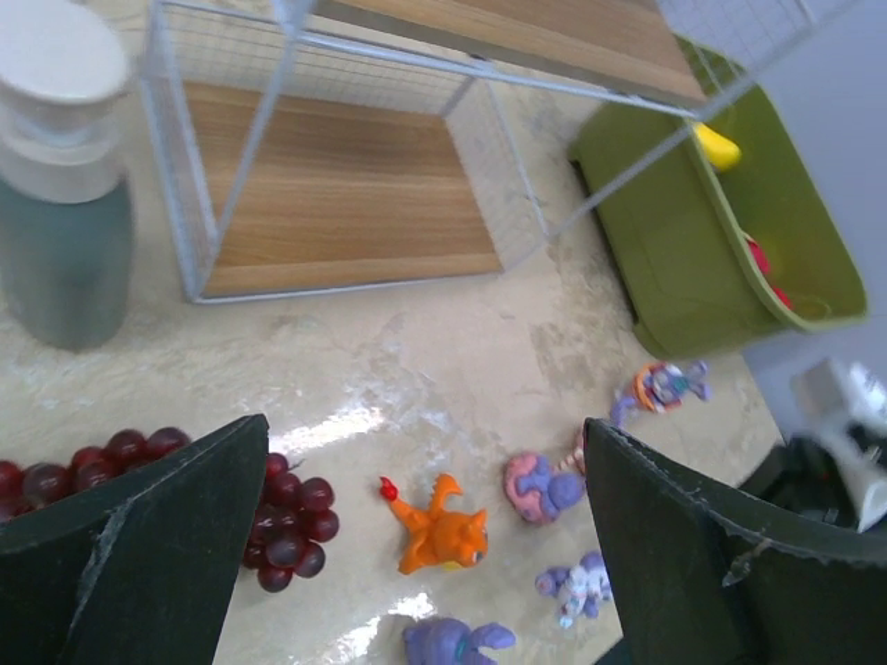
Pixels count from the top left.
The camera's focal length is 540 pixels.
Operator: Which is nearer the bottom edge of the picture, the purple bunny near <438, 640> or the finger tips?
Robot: the purple bunny near <438, 640>
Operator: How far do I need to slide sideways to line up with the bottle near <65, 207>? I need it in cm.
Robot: left 16.0 cm
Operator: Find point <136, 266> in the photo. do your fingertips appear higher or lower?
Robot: lower
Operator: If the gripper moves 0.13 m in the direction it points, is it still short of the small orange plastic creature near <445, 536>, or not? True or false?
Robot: false
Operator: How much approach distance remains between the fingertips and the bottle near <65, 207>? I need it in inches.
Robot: approx. 4.7 in
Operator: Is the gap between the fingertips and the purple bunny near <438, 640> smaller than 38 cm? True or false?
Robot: true
